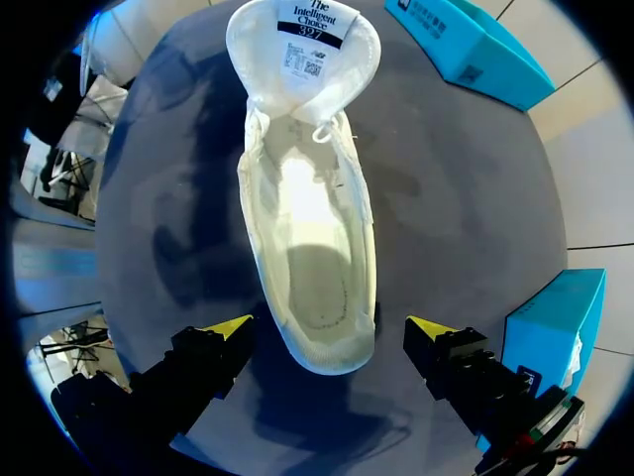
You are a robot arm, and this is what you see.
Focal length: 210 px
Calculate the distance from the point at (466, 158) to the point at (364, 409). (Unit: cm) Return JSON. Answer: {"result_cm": 36.4}
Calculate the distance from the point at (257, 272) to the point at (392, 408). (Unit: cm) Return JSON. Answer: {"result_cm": 24.4}
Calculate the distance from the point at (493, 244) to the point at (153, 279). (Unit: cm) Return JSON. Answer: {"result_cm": 45.5}
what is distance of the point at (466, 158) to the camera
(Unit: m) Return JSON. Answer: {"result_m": 0.234}
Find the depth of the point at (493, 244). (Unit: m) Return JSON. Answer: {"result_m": 0.229}
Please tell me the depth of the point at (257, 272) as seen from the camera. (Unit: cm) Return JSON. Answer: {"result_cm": 20.1}
